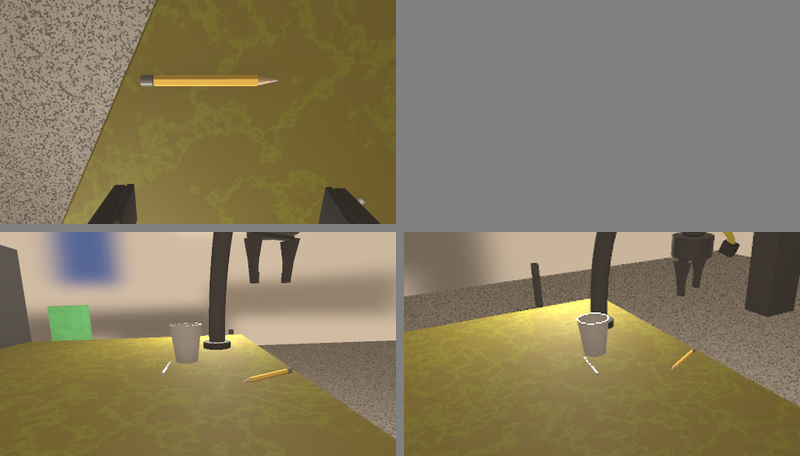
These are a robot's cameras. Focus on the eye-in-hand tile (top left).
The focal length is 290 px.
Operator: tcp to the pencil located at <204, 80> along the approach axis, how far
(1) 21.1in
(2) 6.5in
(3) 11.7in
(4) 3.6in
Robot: 2
